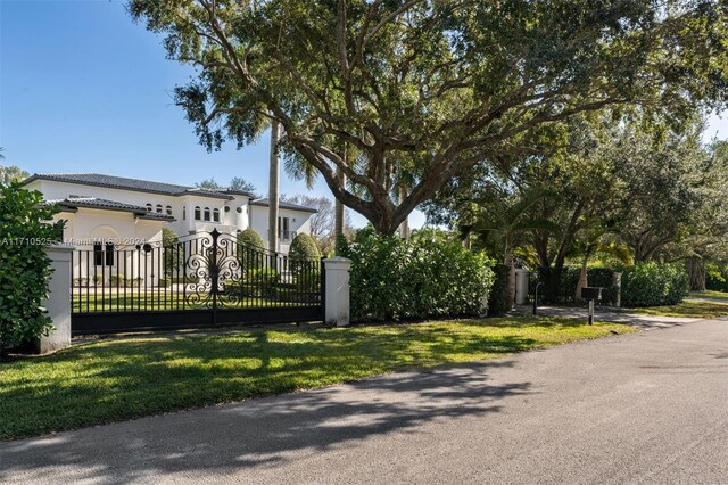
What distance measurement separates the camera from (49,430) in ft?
15.3

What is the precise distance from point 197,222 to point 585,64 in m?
29.2

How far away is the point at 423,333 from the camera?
36.7 feet

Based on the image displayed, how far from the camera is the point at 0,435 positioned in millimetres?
4465

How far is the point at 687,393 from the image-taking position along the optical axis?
21.0 feet

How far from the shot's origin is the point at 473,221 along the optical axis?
21.5 metres

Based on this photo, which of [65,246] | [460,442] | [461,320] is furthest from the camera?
[461,320]

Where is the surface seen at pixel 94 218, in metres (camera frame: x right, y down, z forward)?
(-12.65, -1.15, 23.72)

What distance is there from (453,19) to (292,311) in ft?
23.9

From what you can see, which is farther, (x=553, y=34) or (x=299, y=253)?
(x=299, y=253)

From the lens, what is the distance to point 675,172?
17875 millimetres

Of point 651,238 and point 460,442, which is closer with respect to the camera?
point 460,442

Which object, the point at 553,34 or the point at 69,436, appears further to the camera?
the point at 553,34

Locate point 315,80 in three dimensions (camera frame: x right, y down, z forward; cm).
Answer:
(-145, -486, 1514)

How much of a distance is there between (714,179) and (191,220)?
2897cm

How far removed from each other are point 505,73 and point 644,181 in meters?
9.72

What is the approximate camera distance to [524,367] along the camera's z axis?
26.3 ft

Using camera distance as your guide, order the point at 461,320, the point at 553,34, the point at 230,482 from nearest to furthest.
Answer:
the point at 230,482
the point at 553,34
the point at 461,320

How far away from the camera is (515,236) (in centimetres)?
1817

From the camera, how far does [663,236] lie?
24.0 meters

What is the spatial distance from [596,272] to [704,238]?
30.5ft

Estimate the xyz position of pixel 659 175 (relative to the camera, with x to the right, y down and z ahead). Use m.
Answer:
(10.45, -2.36, 17.86)

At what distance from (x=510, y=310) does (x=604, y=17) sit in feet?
31.1
